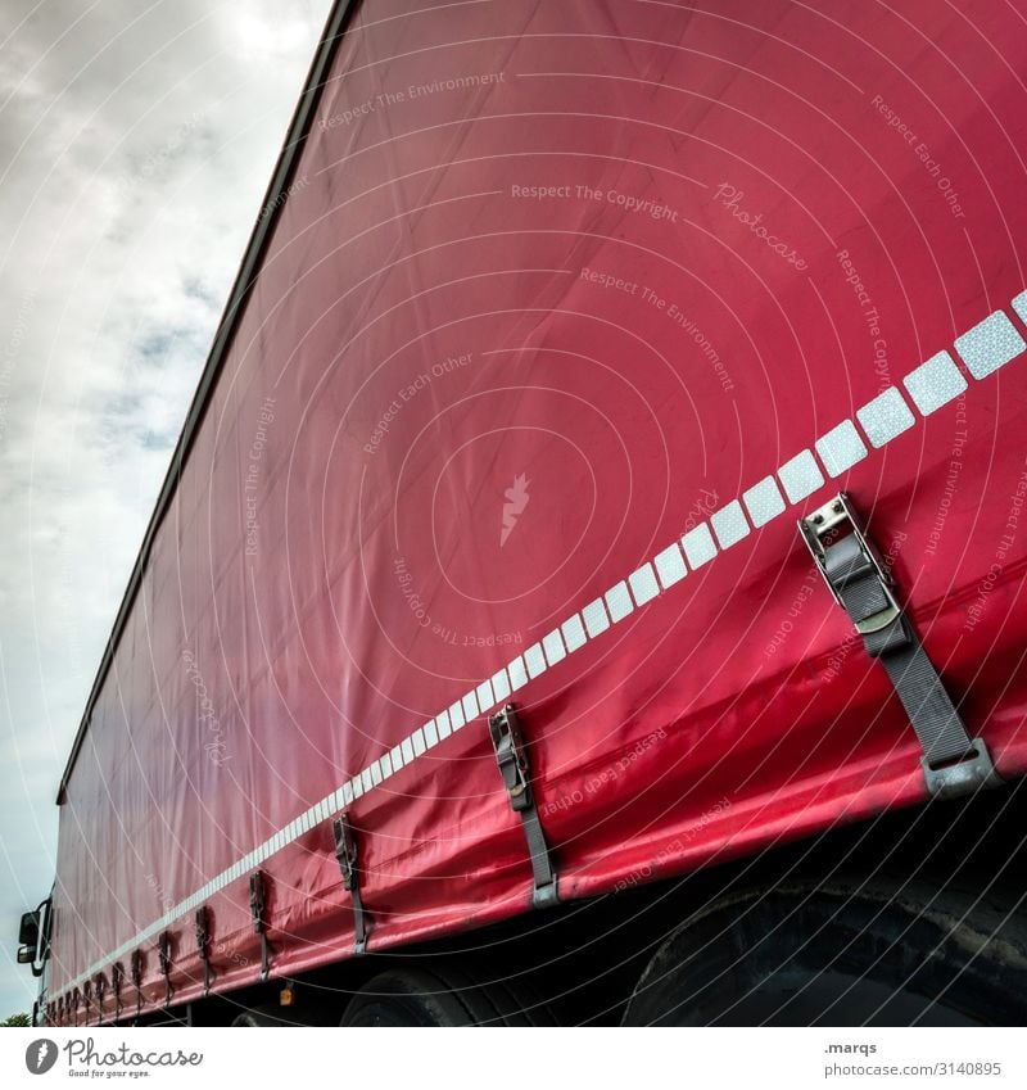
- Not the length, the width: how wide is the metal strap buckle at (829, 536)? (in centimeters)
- roughly 7.0 cm
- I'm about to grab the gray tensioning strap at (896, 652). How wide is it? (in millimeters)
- roughly 50 mm
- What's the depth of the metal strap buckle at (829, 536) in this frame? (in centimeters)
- roughly 135.3 cm
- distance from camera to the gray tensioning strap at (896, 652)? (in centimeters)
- roughly 128.5 cm
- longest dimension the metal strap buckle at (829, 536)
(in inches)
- roughly 6.5 in
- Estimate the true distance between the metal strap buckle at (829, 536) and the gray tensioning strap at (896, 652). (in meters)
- roughly 0.162 m
